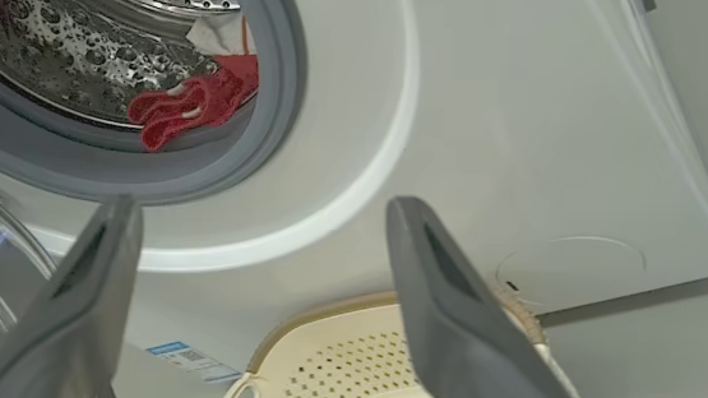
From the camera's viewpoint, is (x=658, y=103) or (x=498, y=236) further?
(x=498, y=236)

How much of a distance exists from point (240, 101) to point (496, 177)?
19.6 cm

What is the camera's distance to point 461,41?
12.90 inches

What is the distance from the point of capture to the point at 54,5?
0.614 metres

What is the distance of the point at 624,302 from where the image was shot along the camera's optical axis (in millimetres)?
551

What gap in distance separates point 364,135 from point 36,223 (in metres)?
0.303

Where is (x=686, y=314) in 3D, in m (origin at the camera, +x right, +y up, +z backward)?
(0.242, -0.084, -0.520)

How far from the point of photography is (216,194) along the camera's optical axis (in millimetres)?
472

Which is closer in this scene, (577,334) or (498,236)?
(498,236)

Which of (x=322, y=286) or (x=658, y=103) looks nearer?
(x=658, y=103)

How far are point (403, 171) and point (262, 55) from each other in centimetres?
11.8

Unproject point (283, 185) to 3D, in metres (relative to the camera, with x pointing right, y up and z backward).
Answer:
(-0.051, 0.010, -0.457)

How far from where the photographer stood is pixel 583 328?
1.835 feet

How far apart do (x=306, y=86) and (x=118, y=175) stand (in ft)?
0.612

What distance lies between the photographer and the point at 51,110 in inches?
19.40

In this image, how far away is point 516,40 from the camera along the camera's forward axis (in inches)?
12.85

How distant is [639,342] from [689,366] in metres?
0.037

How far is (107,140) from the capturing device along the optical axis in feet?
1.630

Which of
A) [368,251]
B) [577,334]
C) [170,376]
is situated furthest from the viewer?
[170,376]

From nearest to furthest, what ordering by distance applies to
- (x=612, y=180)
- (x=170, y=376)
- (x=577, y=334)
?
1. (x=612, y=180)
2. (x=577, y=334)
3. (x=170, y=376)

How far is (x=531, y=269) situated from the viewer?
49.4 centimetres

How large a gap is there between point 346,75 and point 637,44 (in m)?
0.152

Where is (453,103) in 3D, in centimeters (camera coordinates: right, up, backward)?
(5.4, 5.3, -36.2)
